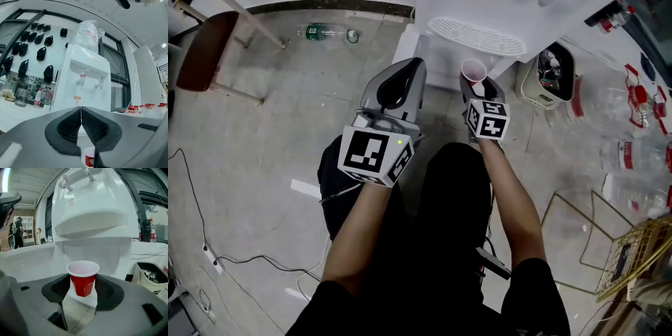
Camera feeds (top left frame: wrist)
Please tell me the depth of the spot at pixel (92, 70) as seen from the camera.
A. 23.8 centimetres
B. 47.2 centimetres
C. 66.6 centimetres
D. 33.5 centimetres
D.
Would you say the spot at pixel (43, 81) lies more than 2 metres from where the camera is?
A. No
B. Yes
A.
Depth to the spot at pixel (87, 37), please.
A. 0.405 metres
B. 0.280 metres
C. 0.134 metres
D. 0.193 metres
A.
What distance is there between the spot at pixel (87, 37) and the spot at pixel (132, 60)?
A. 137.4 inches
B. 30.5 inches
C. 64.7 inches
C.
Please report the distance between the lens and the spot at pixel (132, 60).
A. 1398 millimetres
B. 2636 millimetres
A.
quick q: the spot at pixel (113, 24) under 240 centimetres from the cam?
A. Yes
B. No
A.
